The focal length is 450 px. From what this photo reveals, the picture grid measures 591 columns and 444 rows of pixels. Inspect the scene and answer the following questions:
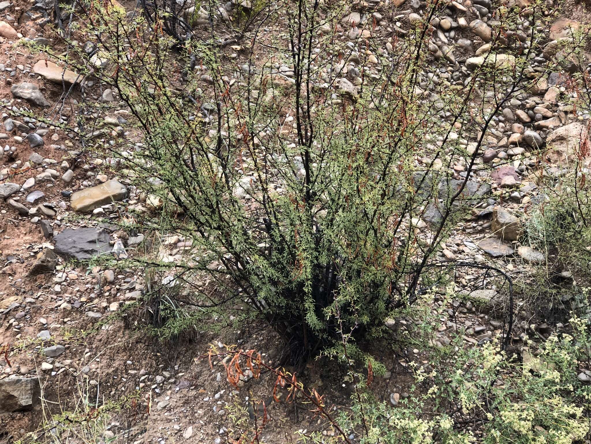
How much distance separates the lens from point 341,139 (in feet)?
9.37

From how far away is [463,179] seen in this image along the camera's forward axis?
4.30 metres

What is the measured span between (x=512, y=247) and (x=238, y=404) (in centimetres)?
241

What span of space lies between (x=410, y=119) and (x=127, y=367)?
8.10 ft

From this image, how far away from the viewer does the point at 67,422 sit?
251 cm

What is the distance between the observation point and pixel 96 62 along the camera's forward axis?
4.48m

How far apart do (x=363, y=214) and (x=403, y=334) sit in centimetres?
89

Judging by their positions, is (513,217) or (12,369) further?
(513,217)

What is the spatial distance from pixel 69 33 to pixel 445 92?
3.90 m

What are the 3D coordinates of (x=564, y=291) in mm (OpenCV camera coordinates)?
(1823, 473, 3047)

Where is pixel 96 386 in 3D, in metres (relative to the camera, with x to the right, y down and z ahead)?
(-1.33, 1.10, 3.01)

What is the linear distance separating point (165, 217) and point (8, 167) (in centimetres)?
219

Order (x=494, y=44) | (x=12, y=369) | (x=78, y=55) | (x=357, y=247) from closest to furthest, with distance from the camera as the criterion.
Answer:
(x=494, y=44)
(x=357, y=247)
(x=12, y=369)
(x=78, y=55)

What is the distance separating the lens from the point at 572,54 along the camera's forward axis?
4.71 m

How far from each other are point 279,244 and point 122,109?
8.54 feet

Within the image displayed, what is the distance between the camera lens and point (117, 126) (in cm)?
434

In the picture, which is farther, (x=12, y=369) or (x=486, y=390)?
(x=12, y=369)

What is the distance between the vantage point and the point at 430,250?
2.43 meters

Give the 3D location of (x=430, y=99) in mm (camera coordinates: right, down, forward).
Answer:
(1334, -1203, 4434)

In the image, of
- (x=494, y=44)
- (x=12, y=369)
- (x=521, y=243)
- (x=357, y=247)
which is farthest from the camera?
(x=521, y=243)

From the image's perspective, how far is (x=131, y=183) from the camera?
265 cm

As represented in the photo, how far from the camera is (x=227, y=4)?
5.46 metres
